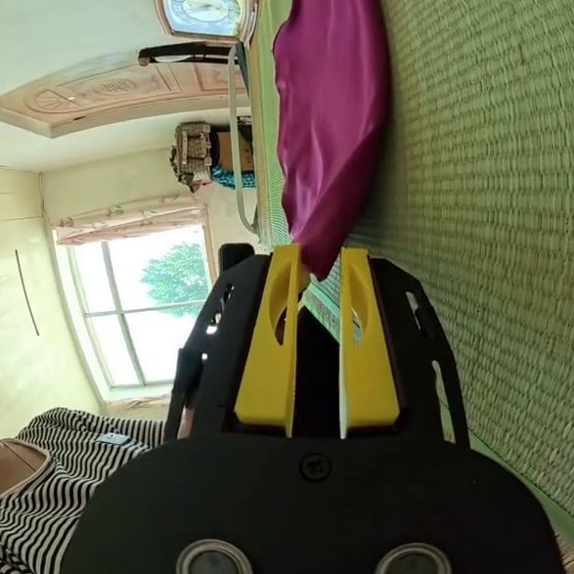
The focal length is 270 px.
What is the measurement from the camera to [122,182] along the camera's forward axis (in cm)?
279.7

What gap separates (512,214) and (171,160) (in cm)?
299.0

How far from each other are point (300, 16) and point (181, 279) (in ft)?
11.659

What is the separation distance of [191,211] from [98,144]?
4.254 ft

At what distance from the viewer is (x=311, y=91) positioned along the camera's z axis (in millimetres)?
258

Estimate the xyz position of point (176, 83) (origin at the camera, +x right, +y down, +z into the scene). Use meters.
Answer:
(-0.809, -1.358, 1.488)

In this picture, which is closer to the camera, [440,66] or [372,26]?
[440,66]

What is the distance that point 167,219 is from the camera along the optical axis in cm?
301.8

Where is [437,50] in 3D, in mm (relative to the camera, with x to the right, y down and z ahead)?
(79, -127, 97)

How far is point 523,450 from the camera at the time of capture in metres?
0.087

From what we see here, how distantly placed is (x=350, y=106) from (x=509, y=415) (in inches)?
9.40

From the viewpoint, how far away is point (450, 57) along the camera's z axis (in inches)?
3.60

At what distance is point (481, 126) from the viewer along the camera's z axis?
0.295ft

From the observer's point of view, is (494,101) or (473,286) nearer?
(494,101)

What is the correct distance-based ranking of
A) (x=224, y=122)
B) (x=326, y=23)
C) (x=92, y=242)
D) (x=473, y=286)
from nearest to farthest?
(x=473, y=286) < (x=326, y=23) < (x=224, y=122) < (x=92, y=242)

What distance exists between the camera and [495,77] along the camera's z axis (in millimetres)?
72

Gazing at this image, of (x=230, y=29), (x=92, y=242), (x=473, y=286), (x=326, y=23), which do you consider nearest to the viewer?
(x=473, y=286)

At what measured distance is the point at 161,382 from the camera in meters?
3.989

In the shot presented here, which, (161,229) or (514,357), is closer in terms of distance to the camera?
(514,357)

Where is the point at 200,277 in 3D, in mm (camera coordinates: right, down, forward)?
(-1130, -113, 3523)

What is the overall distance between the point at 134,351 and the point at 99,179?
7.941ft

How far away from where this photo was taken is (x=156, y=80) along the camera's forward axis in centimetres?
138.0

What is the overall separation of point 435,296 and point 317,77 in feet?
0.828
